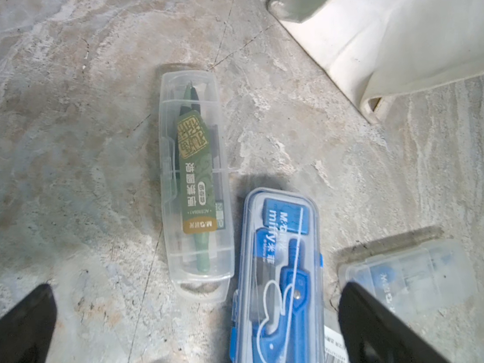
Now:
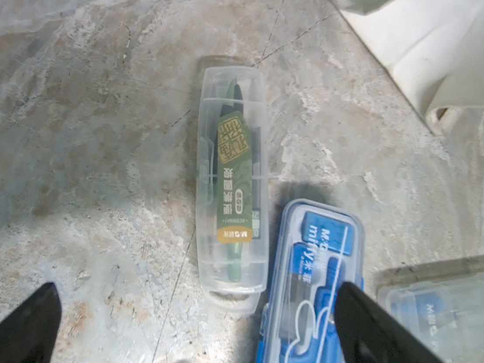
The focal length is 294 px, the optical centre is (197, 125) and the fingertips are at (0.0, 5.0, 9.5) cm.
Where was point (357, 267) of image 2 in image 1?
[314, 244]
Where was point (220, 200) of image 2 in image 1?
[184, 193]
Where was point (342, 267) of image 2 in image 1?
[301, 245]
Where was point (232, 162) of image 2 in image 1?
[193, 157]
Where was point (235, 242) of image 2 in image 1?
[201, 232]
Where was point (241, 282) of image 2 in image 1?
[210, 272]
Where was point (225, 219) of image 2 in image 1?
[190, 211]
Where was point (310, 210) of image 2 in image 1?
[269, 196]
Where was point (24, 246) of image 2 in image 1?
out of view
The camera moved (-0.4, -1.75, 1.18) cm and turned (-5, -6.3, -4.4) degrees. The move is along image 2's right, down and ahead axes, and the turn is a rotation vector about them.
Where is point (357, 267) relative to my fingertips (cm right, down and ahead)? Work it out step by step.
Match in image 1: (314, 244)
Lens distortion: small
With the camera's turn undone = (314, 244) rotated by (5, 6.3, 4.4) degrees = (340, 230)
Disparity in y = 230 − 267 = -37 px
Pixels from centre = 230 − 125 = 105 px
Depth = (focal length × move down − pixels from centre × move ahead) ÷ disparity = (294 × (-1.75) − 105 × 1.18) ÷ (-37) = (-514.5 − 123.9) ÷ (-37) = -638.4 ÷ (-37) = 17.3 cm
Right of the camera ≈ 9.5 cm
Down from the camera ≈ 7.8 cm
Offset = (right, down, depth) − fingertips = (9.5, 7.8, 17.3) − (0.0, 5.0, 9.5) = (9.5, 2.8, 7.8) cm
Between the fingers? no
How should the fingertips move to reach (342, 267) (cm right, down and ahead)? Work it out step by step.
Match in image 1: (301, 245)
Lens distortion: small
With the camera's turn undone = (301, 245) rotated by (5, 6.3, 4.4) degrees = (326, 229)
Disparity in y = 229 − 267 = -38 px
Pixels from centre = 229 − 125 = 104 px
Depth = (focal length × move down − pixels from centre × move ahead) ÷ disparity = (294 × (-1.75) − 104 × 1.18) ÷ (-38) = (-514.5 − 122.72) ÷ (-38) = -637.22 ÷ (-38) = 16.8 cm
Right of the camera ≈ 8.3 cm
Down from the camera ≈ 7.6 cm
Offset = (right, down, depth) − fingertips = (8.3, 7.6, 16.8) − (0.0, 5.0, 9.5) = (8.3, 2.6, 7.3) cm
Between the fingers? no
